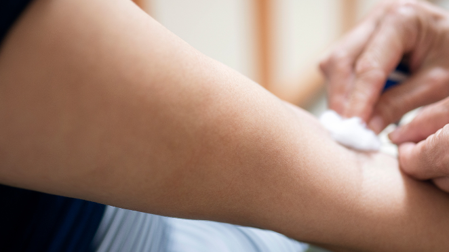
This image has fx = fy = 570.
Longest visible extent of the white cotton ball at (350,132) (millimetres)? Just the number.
39

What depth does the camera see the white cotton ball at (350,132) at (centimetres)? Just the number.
33

